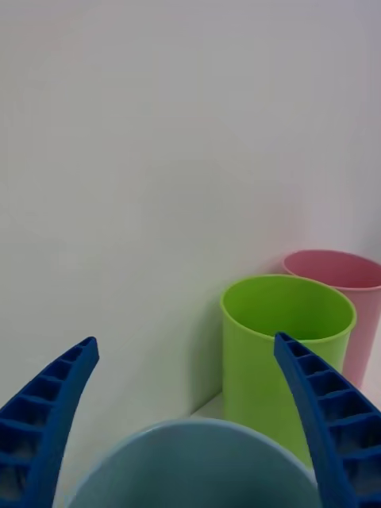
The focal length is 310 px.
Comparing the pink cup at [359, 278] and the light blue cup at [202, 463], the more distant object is the pink cup.
